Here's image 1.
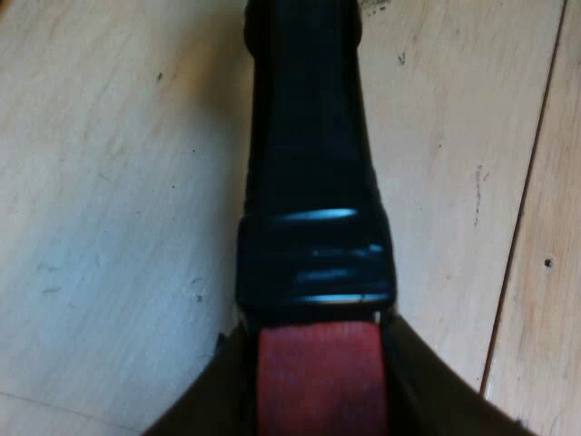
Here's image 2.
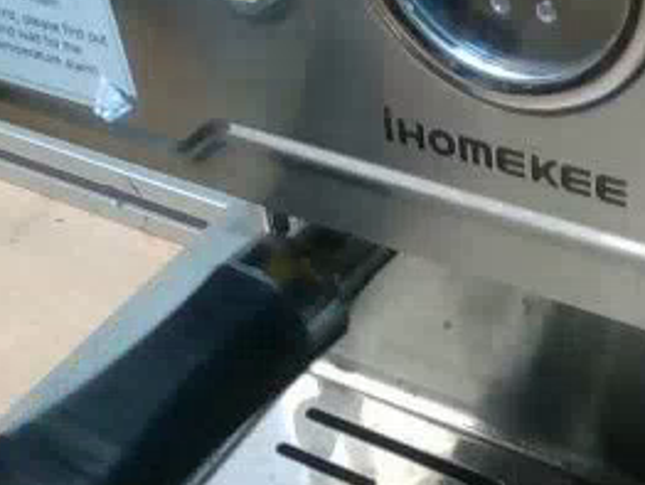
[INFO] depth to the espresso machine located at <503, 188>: 21.9 cm.
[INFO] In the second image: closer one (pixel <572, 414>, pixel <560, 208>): Pixel <560, 208>.
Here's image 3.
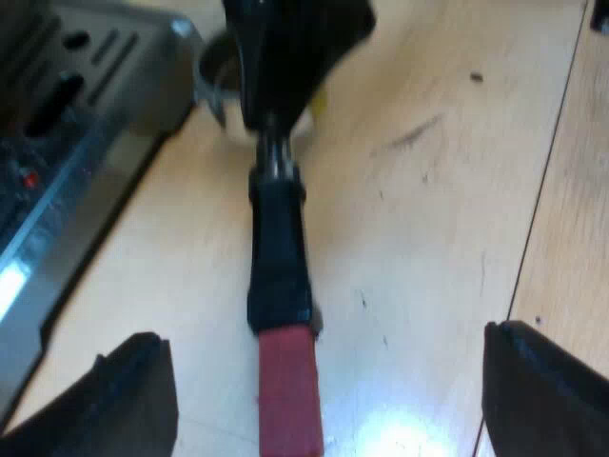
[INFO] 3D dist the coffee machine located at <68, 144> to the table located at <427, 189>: 22.9 cm.
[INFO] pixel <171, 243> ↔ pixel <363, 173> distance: 13.7 cm.
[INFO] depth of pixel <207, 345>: 34.2 cm.
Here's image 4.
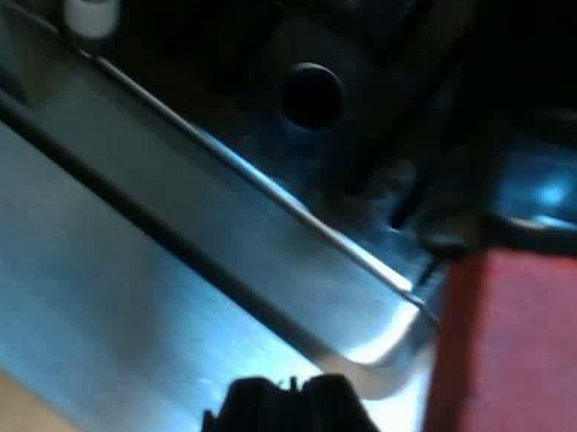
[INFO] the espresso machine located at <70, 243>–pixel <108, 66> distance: 4.9 cm.
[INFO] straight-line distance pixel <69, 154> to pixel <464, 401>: 15.4 cm.
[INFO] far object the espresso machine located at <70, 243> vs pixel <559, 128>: The espresso machine located at <70, 243>.
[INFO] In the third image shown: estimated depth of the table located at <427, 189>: 38.6 cm.
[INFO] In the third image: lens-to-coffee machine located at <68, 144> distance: 35.5 cm.
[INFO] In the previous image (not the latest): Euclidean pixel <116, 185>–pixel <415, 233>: 19.2 cm.
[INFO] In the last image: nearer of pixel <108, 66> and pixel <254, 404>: Pixel <254, 404>.
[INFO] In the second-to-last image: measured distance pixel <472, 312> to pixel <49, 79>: 31.0 cm.
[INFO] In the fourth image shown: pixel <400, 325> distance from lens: 24.7 cm.
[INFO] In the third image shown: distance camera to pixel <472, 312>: 34.1 cm.
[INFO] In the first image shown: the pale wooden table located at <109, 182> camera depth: 23.7 cm.
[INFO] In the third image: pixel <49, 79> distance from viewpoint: 38.4 cm.
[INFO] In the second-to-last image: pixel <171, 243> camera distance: 37.9 cm.
